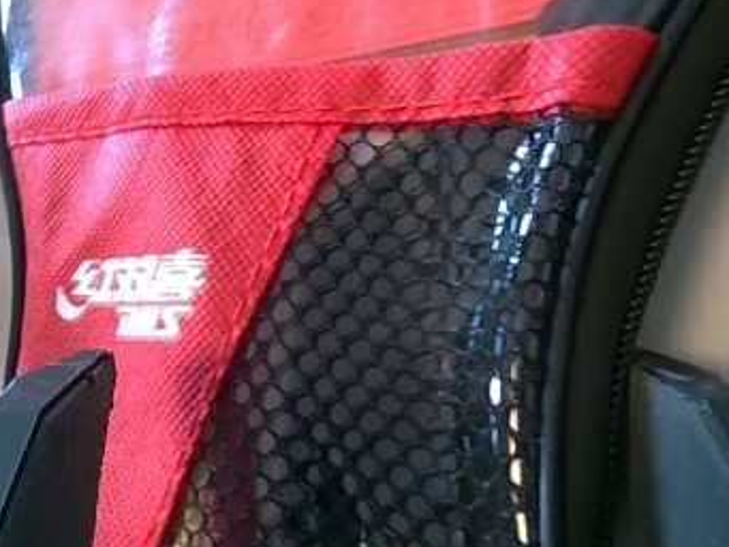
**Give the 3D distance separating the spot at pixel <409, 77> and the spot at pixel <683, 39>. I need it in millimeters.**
About 39 millimeters.

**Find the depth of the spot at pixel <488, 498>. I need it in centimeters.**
Somewhere near 10.9 centimeters.

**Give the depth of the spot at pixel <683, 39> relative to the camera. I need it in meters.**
The spot at pixel <683, 39> sits about 0.115 meters away.

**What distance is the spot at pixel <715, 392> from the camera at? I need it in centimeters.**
Approximately 10.1 centimeters.

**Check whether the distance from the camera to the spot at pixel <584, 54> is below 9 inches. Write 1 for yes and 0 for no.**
1

